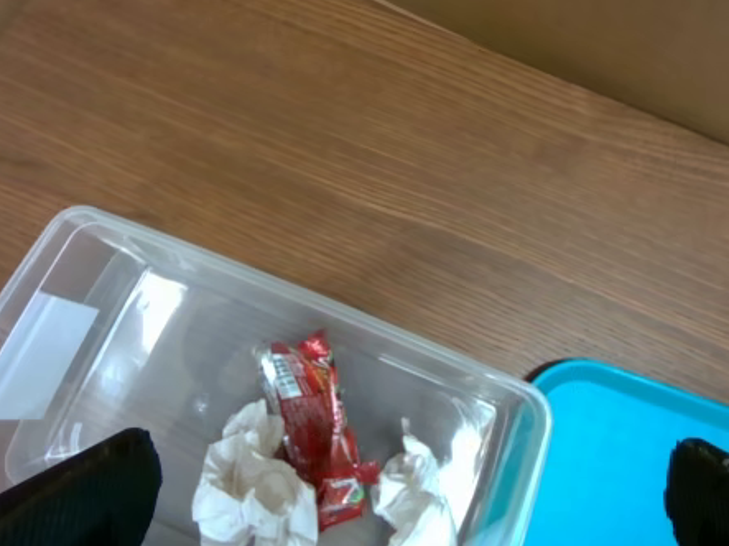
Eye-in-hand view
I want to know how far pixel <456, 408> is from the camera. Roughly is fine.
About 39 centimetres.
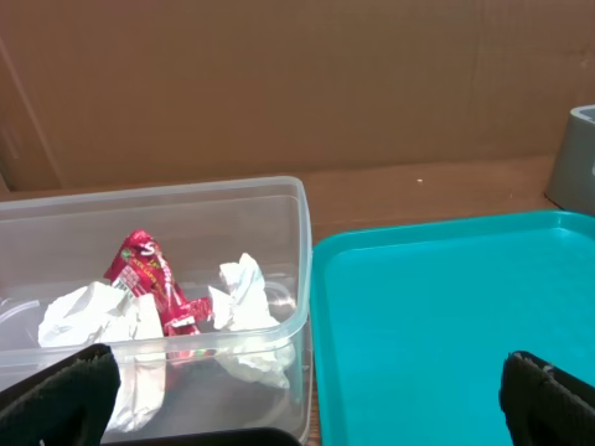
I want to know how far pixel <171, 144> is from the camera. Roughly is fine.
About 63 centimetres.
